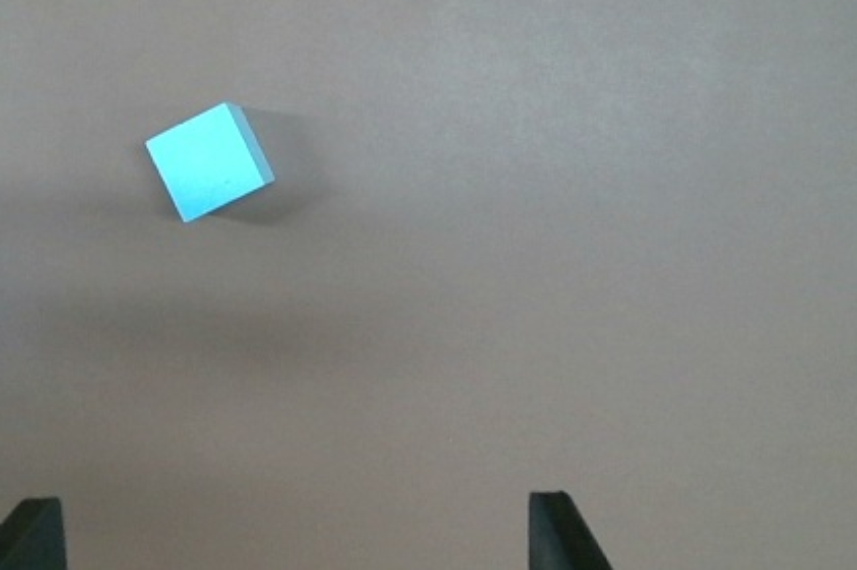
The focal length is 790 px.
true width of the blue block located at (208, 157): 6.4 cm
